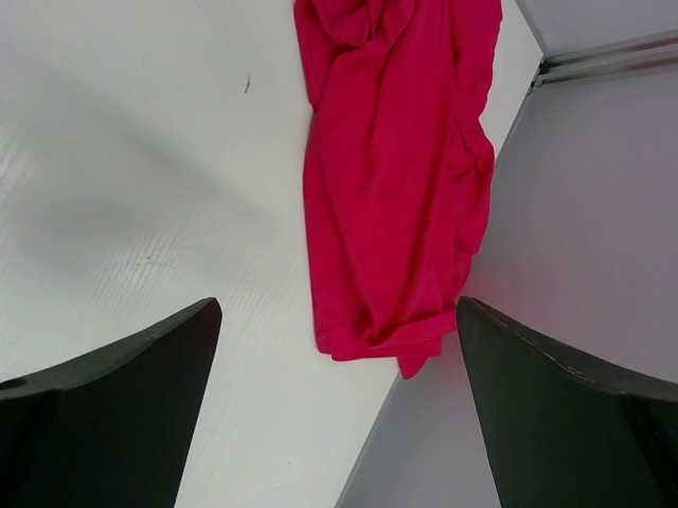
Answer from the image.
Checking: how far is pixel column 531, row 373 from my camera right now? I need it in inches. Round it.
approximately 4 inches
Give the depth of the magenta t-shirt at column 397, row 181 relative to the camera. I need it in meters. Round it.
approximately 0.37 meters
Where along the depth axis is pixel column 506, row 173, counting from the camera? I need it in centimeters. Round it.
approximately 54 centimeters
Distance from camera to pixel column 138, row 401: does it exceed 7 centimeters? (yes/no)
yes
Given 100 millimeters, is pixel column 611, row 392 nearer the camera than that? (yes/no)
yes
